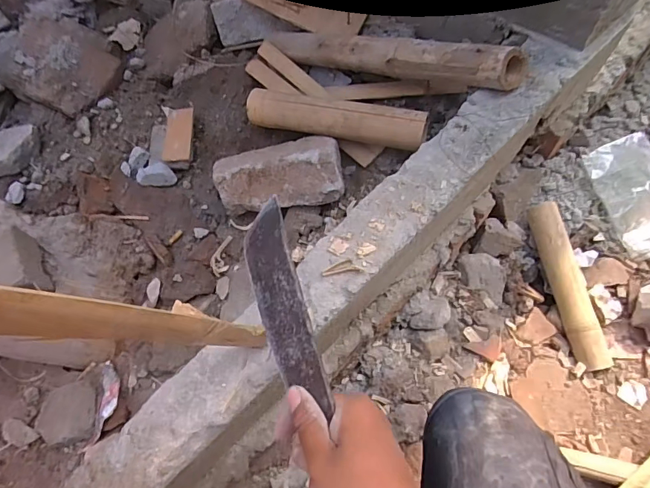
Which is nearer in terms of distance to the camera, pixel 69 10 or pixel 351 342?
pixel 351 342

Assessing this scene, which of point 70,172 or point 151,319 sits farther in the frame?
point 70,172

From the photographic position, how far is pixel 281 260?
370 millimetres

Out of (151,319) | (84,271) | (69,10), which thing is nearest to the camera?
(151,319)

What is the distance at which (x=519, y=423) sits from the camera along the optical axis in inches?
17.42

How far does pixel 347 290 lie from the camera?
483 millimetres

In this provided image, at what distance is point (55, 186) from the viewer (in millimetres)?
736

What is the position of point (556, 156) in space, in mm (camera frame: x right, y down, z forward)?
(427, -161, 816)

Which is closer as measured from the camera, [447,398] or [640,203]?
[447,398]

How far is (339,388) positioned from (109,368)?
34.7 cm

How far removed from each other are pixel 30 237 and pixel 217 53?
1.491 ft

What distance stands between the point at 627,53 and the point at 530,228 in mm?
366

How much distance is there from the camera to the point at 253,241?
15.56 inches

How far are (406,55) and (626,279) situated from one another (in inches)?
21.67

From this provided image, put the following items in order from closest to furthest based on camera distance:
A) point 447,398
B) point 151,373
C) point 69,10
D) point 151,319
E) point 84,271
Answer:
point 151,319 < point 447,398 < point 151,373 < point 84,271 < point 69,10

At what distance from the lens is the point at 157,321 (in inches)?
9.83

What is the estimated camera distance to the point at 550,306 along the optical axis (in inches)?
30.29

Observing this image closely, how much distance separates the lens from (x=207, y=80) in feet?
2.570

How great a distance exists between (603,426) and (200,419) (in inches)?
24.52

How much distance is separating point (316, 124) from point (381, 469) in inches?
19.49

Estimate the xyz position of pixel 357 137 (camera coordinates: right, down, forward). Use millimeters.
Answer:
(47, -154, 638)

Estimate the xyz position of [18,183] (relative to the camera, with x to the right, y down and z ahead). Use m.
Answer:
(-0.506, -0.100, 0.731)

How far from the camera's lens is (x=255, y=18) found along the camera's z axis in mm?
794
